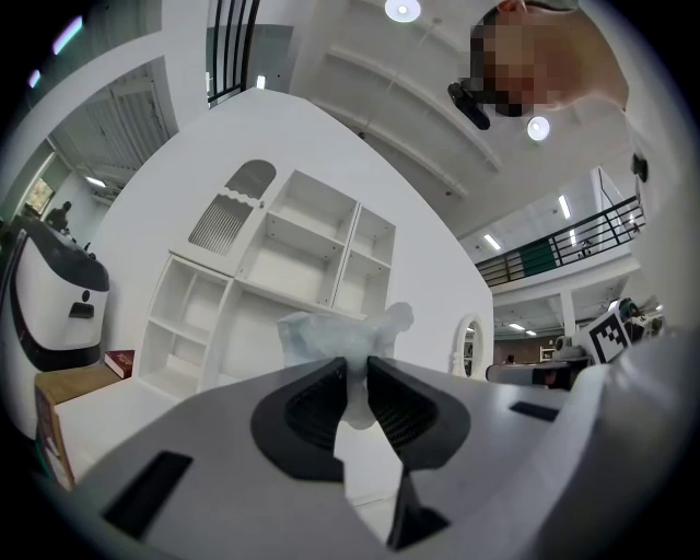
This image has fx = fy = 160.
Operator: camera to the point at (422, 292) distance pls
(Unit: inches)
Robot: Approx. 49.5 in.
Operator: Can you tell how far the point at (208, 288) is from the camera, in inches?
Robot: Approx. 27.5 in.
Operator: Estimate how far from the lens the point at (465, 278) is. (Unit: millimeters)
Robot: Approx. 1634 mm.
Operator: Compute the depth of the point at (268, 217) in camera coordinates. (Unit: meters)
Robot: Approx. 0.668 m.
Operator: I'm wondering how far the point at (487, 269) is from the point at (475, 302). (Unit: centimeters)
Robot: Approx. 300.2 cm.
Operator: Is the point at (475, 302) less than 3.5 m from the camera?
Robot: Yes.
